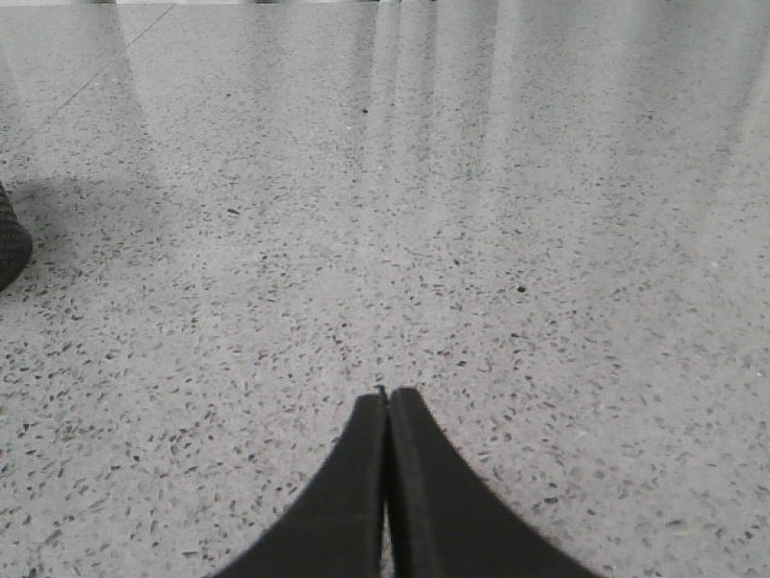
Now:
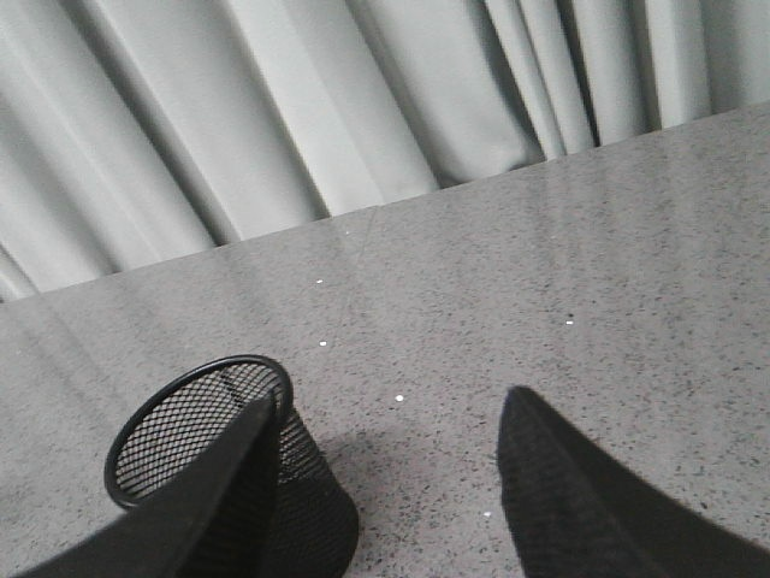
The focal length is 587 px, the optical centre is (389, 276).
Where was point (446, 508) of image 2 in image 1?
[157, 250]
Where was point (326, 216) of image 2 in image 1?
[109, 2]
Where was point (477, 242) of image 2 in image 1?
[282, 46]
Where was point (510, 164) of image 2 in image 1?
[341, 1]
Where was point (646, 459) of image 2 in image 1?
[408, 224]
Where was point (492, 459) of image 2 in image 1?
[233, 213]
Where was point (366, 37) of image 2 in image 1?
out of view
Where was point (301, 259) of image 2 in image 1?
[59, 30]
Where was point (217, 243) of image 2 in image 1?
out of view
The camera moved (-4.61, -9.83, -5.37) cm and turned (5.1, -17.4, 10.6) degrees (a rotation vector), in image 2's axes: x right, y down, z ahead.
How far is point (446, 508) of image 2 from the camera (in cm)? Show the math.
In image 1: (157, 250)
Lens distortion: small
Without the rotation = (157, 250) rotated by (-5.1, 17.4, -10.6) degrees = (349, 327)
Shift in y = 327 − 508 = -181 px
Pixels from centre = 327 − 276 = 51 px
Depth = (focal length × move down − pixels from centre × move ahead) / shift = (587 × (-9.83) − 51 × (-5.37)) / (-181) = (-5770.21 − (-273.87)) / (-181) = -5496.34 / (-181) = 30.4 cm
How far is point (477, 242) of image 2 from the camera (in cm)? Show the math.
In image 1: (282, 46)
Lens distortion: small
Without the rotation = (282, 46) rotated by (-5.1, 17.4, -10.6) degrees = (427, 114)
Shift in y = 114 − 242 = -128 px
Pixels from centre = 114 − 276 = -162 px
Depth = (focal length × move down − pixels from centre × move ahead) / shift = (587 × (-9.83) − (-162) × (-5.37)) / (-128) = (-5770.21 − 869.94) / (-128) = -6640.15 / (-128) = 51.9 cm
